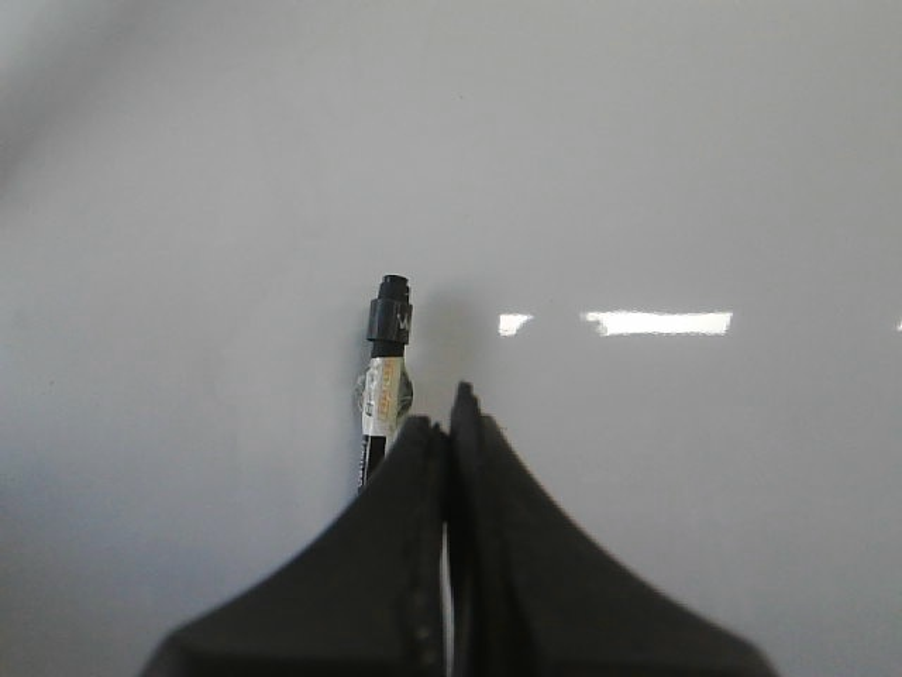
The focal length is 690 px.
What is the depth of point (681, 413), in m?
0.366
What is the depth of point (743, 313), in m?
0.372
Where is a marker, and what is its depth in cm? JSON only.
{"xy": [386, 384], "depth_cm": 33.7}
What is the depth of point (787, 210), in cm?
37.9
